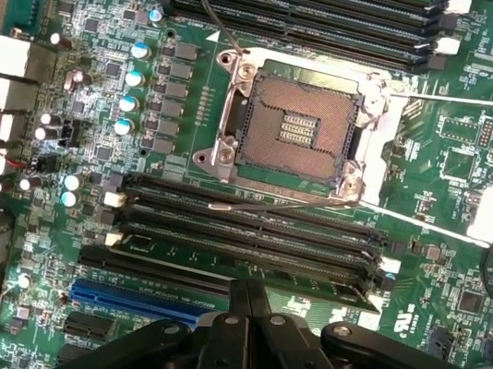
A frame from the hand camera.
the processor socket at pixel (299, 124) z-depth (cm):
20.0
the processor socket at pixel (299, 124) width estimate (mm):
86
